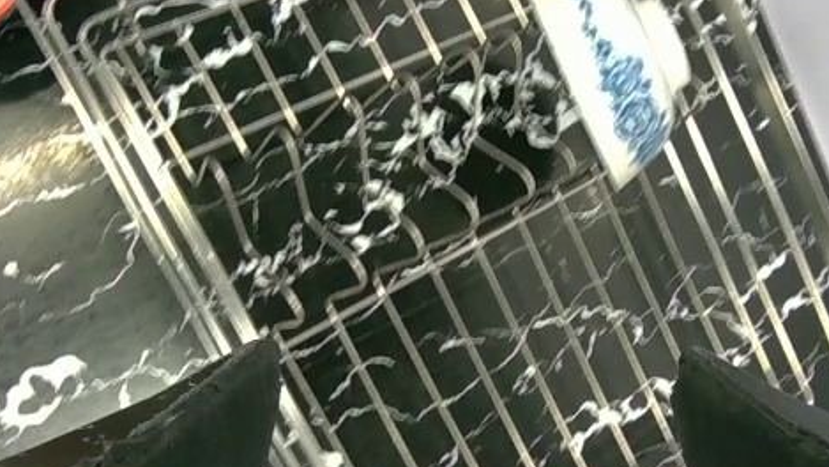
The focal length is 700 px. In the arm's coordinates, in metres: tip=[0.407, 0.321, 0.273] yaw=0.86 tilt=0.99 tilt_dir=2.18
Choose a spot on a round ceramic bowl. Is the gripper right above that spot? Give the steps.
Round ceramic bowl: pixel (616, 43)
Going straight down, the gripper lands at: (319, 341)
Offset right in the picture ≈ 0.114 m
Offset up in the picture ≈ 0.135 m
Picture right, in the arm's axes = (cos(yaw), sin(yaw)) = (cos(0.86), sin(0.86)) = (0.652, 0.758)
Picture up, in the arm's axes = (-sin(yaw), cos(yaw)) = (-0.758, 0.652)
Move = offset right × picture right + offset up × picture up = 0.114 × (0.652, 0.758) + 0.135 × (-0.758, 0.652) = (-0.028, 0.174) m
Goal = tip + move = (0.407, 0.321) + (-0.028, 0.174) = (0.379, 0.495) m
Distance to move = √((-0.028)² + 0.174²) = 0.176 m
Lined up (within 0.02 m)? 0.176 ≥ 0.02, so no
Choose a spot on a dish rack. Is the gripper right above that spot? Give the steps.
Dish rack: pixel (289, 36)
Going straight down, the gripper lands at: (319, 341)
Offset right in the picture ≈ -0.019 m
Offset up in the picture ≈ 0.172 m
Picture right, in the arm's axes = (cos(yaw), sin(yaw)) = (cos(0.86), sin(0.86)) = (0.652, 0.758)
Picture up, in the arm's axes = (-sin(yaw), cos(yaw)) = (-0.758, 0.652)
Move = offset right × picture right + offset up × picture up = -0.019 × (0.652, 0.758) + 0.172 × (-0.758, 0.652) = (-0.143, 0.098) m
Goal = tip + move = (0.407, 0.321) + (-0.143, 0.098) = (0.264, 0.419) m
Distance to move = √((-0.143)² + 0.098²) = 0.173 m
Lined up (within 0.02 m)? 0.173 ≥ 0.02, so no
